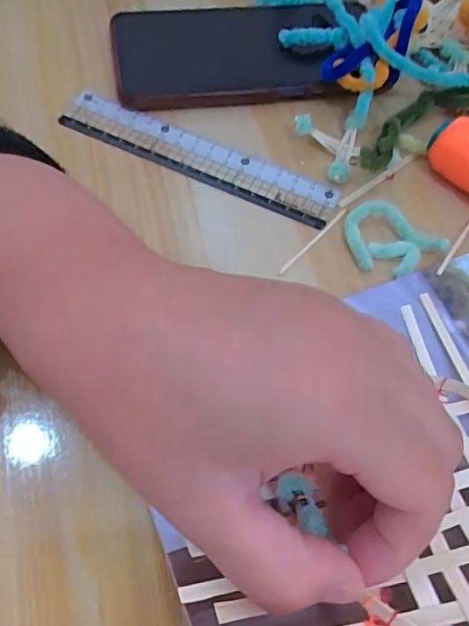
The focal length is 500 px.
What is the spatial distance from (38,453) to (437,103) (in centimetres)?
28.8

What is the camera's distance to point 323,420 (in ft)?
0.391

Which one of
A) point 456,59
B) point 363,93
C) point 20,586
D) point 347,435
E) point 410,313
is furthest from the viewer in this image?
point 456,59

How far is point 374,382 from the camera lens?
0.127 metres

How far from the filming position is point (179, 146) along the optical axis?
284 millimetres

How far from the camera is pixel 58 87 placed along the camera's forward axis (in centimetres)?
33.1

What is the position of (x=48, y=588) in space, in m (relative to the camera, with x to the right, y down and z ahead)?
(-0.066, 0.098, 0.176)

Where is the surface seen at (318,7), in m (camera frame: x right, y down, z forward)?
(0.056, -0.200, 0.338)

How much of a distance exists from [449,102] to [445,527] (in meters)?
0.243

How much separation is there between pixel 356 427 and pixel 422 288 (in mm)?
136

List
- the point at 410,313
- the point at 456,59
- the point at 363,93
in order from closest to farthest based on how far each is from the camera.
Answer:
the point at 410,313 → the point at 363,93 → the point at 456,59

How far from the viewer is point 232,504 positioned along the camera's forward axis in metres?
0.130

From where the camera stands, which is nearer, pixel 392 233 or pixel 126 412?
pixel 126 412

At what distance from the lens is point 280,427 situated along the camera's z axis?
121 mm

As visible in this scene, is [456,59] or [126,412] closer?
[126,412]

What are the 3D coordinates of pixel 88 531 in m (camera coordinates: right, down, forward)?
(-0.053, 0.080, 0.183)

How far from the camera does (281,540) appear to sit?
0.130 m

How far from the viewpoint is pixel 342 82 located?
288 millimetres

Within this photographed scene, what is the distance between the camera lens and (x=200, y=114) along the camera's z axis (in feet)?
0.979

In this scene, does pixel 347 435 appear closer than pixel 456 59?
Yes

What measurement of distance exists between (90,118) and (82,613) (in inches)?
9.53

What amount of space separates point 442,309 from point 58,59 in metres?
0.268

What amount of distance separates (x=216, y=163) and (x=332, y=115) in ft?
0.287
